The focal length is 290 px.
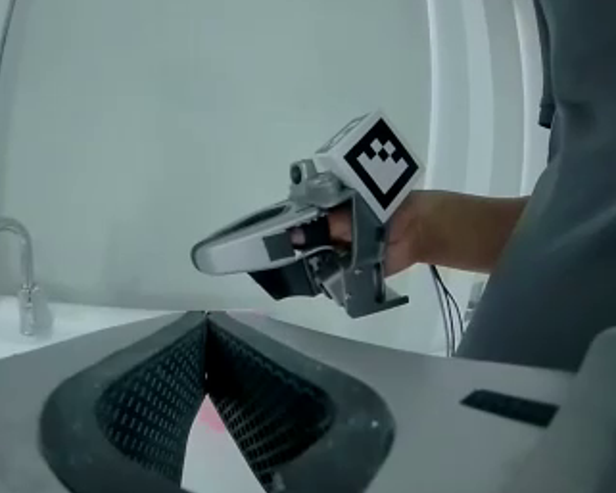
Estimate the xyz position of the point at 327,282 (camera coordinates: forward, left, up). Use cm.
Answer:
(28.0, -1.8, -3.3)

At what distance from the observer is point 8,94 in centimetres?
39.8

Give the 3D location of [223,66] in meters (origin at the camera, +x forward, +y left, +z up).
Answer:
(0.676, 0.205, 0.495)

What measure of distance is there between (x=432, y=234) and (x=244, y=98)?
66.8 cm

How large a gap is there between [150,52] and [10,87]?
0.404m

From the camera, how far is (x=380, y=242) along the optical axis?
0.250 metres

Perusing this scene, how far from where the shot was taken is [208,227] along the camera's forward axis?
778 millimetres

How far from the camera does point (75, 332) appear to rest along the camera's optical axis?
0.483 meters

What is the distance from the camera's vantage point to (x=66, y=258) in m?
0.601

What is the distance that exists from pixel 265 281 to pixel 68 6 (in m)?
0.857

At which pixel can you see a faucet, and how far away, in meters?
(29, 309), 0.387 meters

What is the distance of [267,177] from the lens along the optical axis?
83.1 centimetres

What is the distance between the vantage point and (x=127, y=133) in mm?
596

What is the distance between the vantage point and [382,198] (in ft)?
0.777

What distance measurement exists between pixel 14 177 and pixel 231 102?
0.641m

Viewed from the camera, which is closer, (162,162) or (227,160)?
(162,162)

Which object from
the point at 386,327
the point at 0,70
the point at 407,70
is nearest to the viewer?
the point at 0,70

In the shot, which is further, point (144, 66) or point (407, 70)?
point (407, 70)
